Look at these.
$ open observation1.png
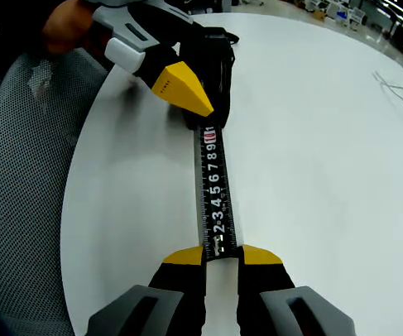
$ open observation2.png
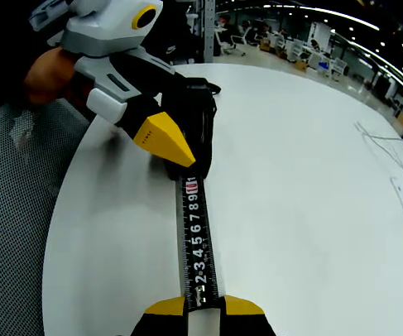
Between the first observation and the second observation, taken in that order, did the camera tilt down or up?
Up.

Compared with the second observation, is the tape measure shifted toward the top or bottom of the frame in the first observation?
Top.

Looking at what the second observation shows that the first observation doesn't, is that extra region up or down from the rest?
Up.

